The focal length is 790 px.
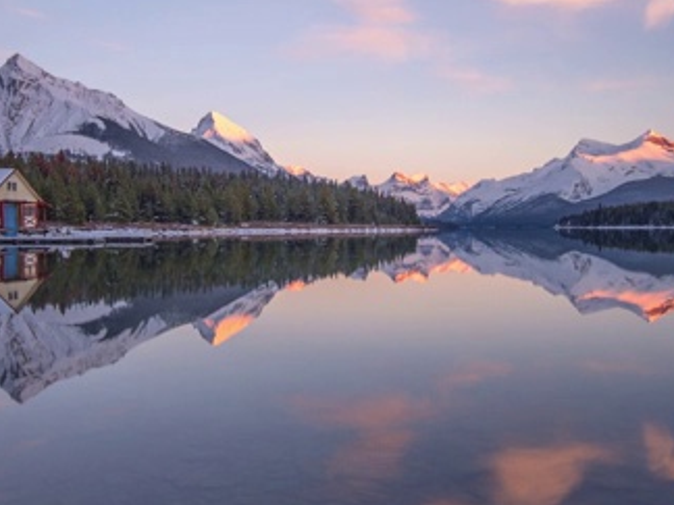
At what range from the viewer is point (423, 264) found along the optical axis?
197ft

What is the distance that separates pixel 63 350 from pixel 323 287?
19.4 metres

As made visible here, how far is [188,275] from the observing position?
4253cm

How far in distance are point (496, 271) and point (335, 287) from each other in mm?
20716

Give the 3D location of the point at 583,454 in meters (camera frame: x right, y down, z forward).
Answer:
(3.33, 2.74, 11.20)

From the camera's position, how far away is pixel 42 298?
29.9 meters

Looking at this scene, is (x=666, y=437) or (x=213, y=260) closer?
(x=666, y=437)

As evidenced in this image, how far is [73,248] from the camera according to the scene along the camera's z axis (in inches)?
2907

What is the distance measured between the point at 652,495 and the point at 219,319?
1779 cm

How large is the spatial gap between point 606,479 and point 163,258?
5082 cm

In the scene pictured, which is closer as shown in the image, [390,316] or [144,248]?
[390,316]

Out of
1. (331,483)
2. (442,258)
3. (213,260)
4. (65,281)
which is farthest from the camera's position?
(442,258)

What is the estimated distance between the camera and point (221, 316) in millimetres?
26203

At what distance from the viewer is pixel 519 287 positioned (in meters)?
40.7

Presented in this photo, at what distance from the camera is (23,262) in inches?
2007

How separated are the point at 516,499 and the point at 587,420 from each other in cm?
419

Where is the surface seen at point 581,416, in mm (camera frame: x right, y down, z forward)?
(3959, 2673, 13381)

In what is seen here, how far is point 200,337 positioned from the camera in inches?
857

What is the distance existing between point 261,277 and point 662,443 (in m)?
32.4

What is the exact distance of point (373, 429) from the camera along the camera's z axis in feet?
40.6

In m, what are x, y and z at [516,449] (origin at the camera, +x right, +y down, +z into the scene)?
(2.47, 2.74, 11.33)

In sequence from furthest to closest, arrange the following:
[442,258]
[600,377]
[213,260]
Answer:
[442,258], [213,260], [600,377]

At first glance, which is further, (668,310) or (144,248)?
(144,248)
